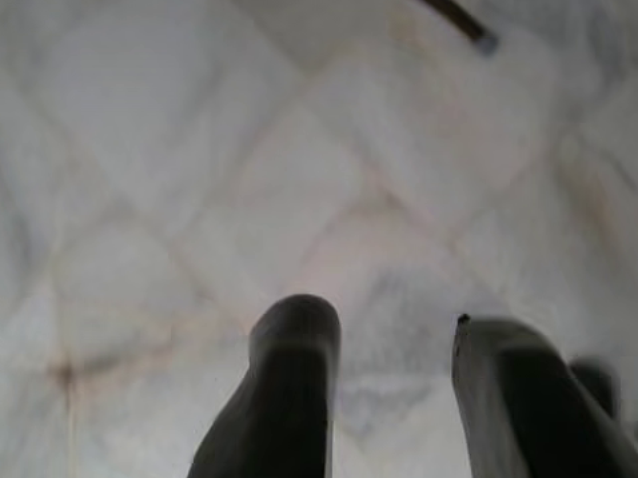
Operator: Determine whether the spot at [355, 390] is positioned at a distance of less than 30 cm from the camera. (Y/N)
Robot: N
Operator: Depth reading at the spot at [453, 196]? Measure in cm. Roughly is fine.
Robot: The estimated depth of the spot at [453, 196] from the camera is 64 cm.
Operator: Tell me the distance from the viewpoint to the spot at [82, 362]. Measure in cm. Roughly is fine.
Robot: The spot at [82, 362] appears at a camera distance of 70 cm.
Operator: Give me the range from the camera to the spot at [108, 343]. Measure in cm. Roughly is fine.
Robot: The camera's distance to the spot at [108, 343] comes out to 70 cm.
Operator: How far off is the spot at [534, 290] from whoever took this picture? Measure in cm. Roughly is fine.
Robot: The distance from the camera to the spot at [534, 290] is 61 cm.
